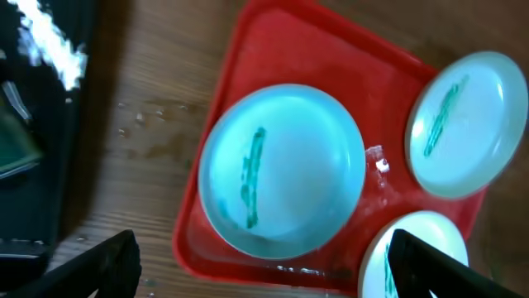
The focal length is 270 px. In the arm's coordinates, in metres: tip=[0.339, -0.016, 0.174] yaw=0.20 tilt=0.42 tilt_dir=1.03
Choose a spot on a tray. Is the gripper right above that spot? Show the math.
Tray: at (388, 190)
Going straight down, the gripper lands at: (211, 158)
Gap right in the image: about 0.226 m
Gap up in the image: about -0.055 m
Image right, in the arm's axes = (cos(yaw), sin(yaw)) = (cos(0.20), sin(0.20)) = (0.980, 0.199)
Image up, in the arm's axes = (-sin(yaw), cos(yaw)) = (-0.199, 0.980)
Move = gap right * image right + gap up * image up = 0.226 * (0.980, 0.199) + (-0.055) * (-0.199, 0.980) = (0.232, -0.009) m
Goal = tip + move = (0.339, -0.016) + (0.232, -0.009) = (0.571, -0.025) m
Length of the move = sqrt(0.232^2 + (-0.009)^2) = 0.232 m
Lined up (within 0.02 m)? 0.232 >= 0.02, so no
